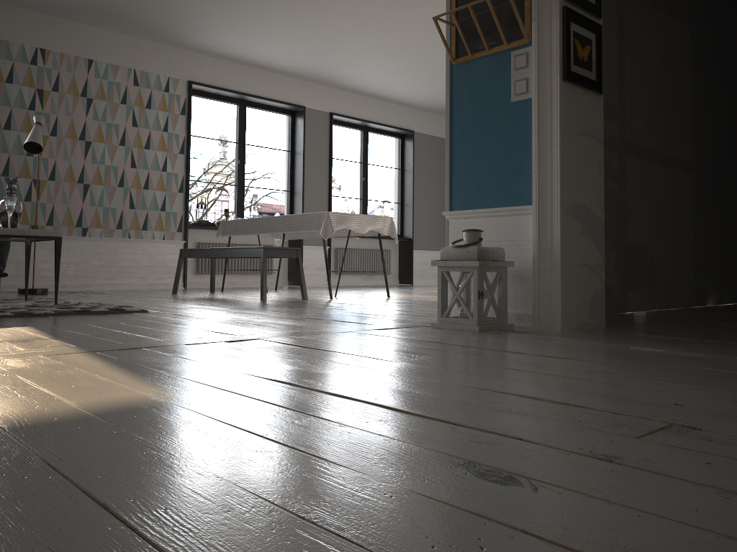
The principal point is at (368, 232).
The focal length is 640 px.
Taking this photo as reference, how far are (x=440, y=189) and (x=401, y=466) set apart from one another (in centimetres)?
1047

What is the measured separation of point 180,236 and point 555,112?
591 cm

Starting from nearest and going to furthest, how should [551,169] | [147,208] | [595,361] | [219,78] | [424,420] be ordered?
[424,420] → [595,361] → [551,169] → [147,208] → [219,78]

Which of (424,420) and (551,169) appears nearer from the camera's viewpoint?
(424,420)

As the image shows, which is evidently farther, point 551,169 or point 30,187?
point 30,187

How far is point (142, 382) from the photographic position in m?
1.55

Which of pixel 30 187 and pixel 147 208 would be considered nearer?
pixel 30 187

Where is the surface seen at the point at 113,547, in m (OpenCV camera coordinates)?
(-0.26, 0.32, 0.64)

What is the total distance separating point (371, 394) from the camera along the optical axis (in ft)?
4.62

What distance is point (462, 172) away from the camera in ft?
11.2

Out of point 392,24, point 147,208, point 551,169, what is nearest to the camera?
point 551,169

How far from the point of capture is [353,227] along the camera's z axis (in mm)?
5846

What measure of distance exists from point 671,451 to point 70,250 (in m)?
7.10

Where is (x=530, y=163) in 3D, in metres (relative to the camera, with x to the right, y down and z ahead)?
(0.79, -0.34, 3.11)

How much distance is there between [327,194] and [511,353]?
751 cm

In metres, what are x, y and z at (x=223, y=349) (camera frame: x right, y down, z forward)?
(-0.50, 0.40, 2.17)

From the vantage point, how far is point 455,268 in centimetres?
301

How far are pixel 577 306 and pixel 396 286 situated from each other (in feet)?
23.2

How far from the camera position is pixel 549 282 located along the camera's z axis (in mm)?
2968

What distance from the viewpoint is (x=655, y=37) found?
477 centimetres

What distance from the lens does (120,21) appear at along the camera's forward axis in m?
7.11

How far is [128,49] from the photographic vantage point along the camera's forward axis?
7546 millimetres

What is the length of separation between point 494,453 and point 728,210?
222 inches
